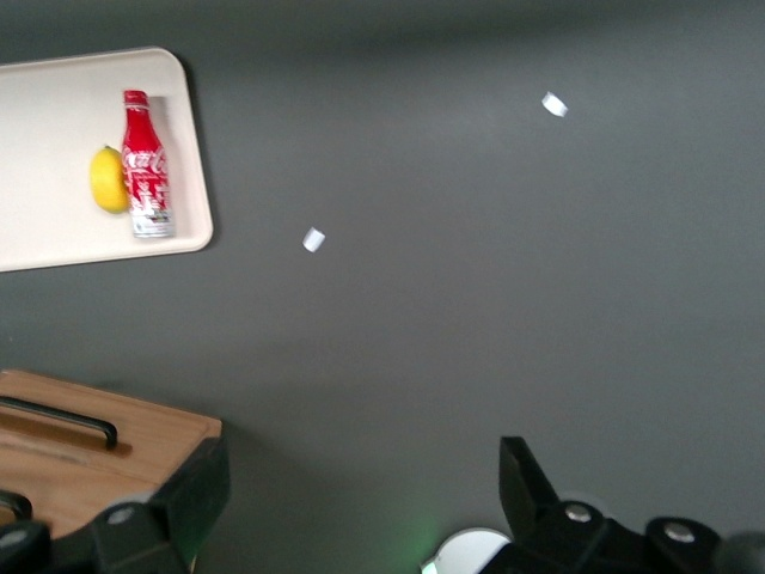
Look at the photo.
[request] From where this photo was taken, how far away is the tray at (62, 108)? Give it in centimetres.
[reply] Approx. 62.2 cm
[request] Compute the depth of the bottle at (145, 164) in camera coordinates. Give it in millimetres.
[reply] Approx. 592 mm
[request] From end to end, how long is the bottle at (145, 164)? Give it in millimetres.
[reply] Approx. 191 mm
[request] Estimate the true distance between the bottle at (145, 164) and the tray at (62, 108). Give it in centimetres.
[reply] Approx. 15.8 cm
